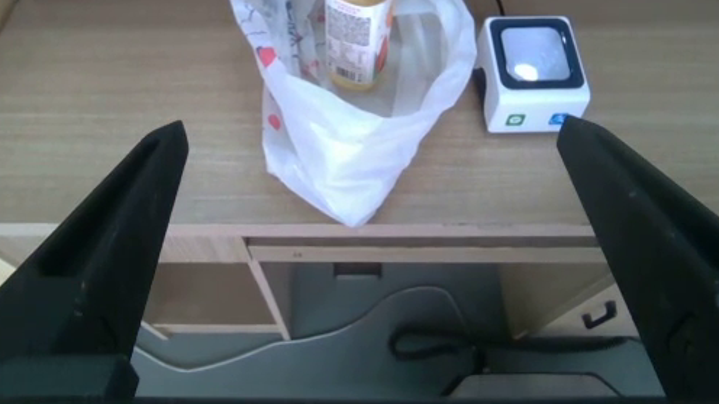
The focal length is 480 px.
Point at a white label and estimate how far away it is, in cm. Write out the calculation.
Position in the image: (357, 23)
Endpoints: (327, 37), (388, 42)
Apparent span = sqrt((388 - 327)**2 + (42 - 37)**2) = 61 px
Physical span ~ 6.2 cm
Distance from the camera = focal length * physical span / apparent span = 480 * 6.2 / 61 = 48.8 cm
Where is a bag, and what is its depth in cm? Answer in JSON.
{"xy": [344, 135], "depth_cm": 37.7}
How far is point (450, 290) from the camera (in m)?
1.14
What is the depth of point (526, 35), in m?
0.50
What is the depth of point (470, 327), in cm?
108.7
